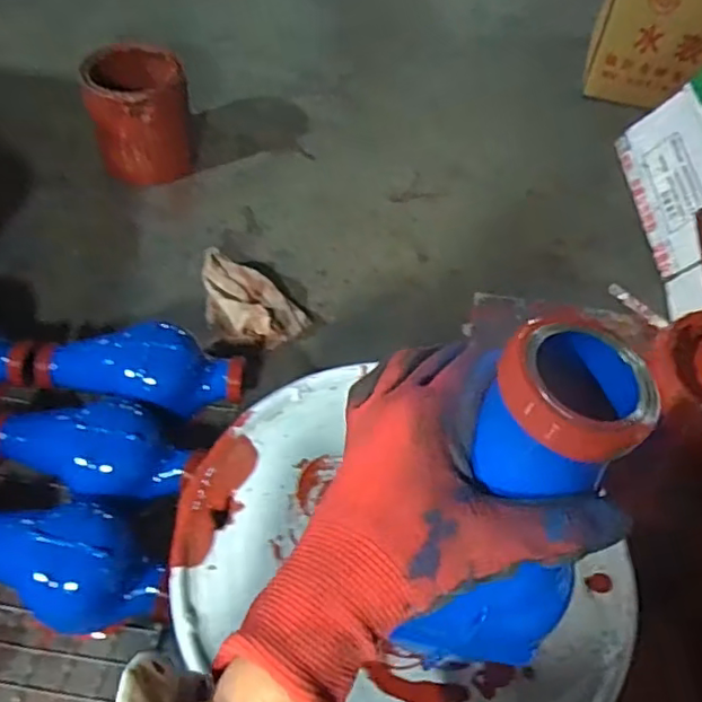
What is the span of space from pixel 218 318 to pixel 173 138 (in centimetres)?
39.9

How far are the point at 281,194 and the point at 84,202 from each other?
1.111ft

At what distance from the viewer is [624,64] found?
4.249 ft

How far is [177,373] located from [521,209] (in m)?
0.651

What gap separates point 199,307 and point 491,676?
2.384 feet

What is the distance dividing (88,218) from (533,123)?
87.7 centimetres

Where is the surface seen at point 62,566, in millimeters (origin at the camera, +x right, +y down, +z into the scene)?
(-279, 208, 656)

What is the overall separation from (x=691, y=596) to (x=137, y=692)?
25.22 inches

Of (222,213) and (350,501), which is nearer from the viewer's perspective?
(350,501)

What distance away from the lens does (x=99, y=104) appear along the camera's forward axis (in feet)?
3.543

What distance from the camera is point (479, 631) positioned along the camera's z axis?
304 mm

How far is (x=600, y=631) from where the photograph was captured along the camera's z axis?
419 mm

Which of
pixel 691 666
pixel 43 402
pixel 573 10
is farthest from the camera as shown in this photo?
pixel 573 10

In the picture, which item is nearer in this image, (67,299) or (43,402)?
(43,402)

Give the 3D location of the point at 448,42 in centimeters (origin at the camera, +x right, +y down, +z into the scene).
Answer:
(22.5, -71.2, 156.4)

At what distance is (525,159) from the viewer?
1274 mm

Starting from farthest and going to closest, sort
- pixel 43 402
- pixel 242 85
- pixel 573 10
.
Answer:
pixel 573 10 → pixel 242 85 → pixel 43 402

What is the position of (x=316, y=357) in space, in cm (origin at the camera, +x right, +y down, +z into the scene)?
(-4.9, 0.9, 96.3)

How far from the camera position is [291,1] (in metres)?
1.500

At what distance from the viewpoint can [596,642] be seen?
0.415 metres

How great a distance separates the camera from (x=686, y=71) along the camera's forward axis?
1236 millimetres

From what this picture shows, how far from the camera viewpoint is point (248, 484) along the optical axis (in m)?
0.473

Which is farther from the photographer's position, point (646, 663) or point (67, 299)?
point (67, 299)
